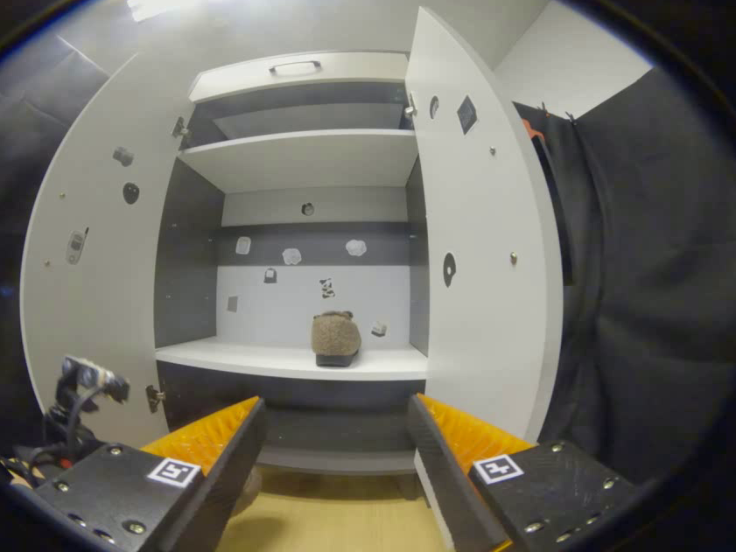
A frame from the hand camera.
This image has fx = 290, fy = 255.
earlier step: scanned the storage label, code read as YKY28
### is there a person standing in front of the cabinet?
no, nobody there

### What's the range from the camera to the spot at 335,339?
40.1 centimeters.

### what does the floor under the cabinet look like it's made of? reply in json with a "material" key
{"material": "wood"}

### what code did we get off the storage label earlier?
YKY28

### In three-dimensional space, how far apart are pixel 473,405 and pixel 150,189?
57.9 centimeters.

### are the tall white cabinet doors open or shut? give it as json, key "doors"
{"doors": "open"}

